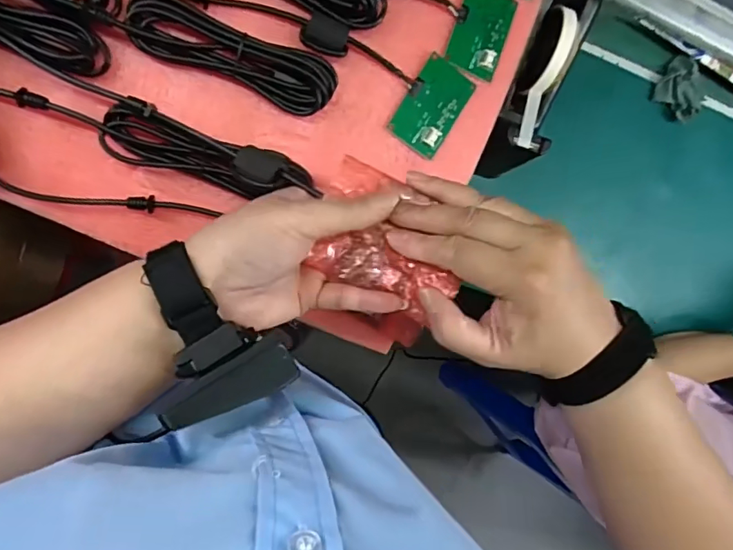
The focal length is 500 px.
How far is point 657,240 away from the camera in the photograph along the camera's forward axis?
638 mm

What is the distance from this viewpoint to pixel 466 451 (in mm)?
1424

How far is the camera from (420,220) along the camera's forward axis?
0.282 meters

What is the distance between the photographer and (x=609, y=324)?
295 mm

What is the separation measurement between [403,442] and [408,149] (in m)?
1.201

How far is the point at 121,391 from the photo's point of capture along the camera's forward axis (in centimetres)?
25.4

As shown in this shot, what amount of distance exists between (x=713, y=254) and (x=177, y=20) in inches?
26.07

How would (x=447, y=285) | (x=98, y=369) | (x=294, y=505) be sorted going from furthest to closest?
(x=447, y=285), (x=98, y=369), (x=294, y=505)

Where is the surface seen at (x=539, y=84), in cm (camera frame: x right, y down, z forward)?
(16.6, -18.4, 48.3)

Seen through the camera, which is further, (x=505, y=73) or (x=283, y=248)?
(x=505, y=73)

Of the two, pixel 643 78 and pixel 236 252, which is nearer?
pixel 236 252

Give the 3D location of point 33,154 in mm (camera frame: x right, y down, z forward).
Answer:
(-240, -87, 351)

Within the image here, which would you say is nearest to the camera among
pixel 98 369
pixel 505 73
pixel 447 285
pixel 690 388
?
pixel 98 369

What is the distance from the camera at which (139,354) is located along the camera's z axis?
255mm

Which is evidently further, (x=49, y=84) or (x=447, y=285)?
(x=49, y=84)

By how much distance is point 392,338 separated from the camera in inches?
16.45

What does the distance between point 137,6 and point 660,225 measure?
61.7 centimetres

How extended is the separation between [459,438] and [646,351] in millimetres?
1209

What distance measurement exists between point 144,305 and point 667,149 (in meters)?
0.625

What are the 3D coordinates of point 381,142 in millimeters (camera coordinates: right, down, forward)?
(12, -104, 387)

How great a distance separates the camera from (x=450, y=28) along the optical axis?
1.271 feet

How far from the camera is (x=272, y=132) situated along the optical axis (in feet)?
1.212

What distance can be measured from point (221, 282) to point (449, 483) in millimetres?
1331
